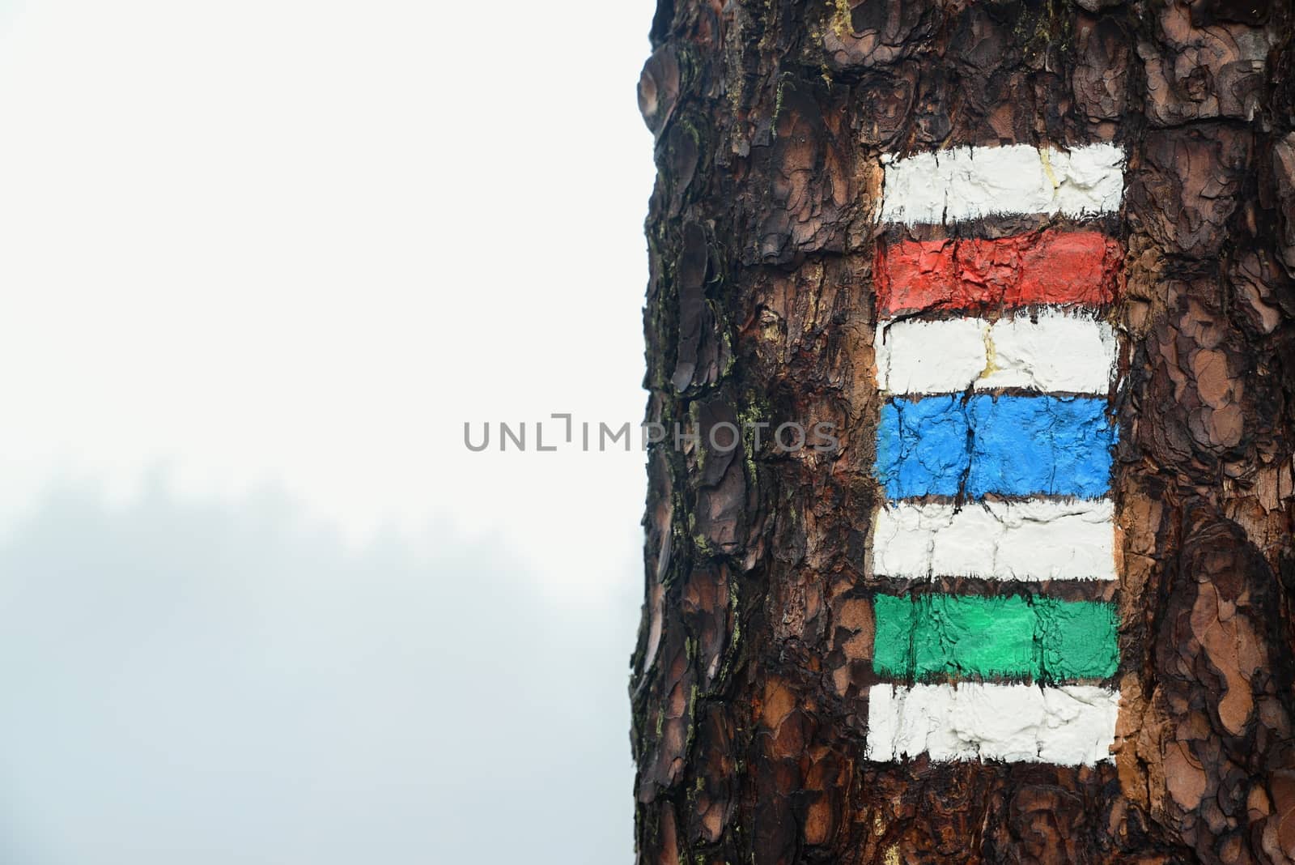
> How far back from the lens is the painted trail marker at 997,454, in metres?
0.587 meters
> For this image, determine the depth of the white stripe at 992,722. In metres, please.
0.589 meters
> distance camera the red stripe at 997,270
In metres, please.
0.587 meters
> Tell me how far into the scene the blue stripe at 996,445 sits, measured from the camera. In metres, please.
0.587 meters
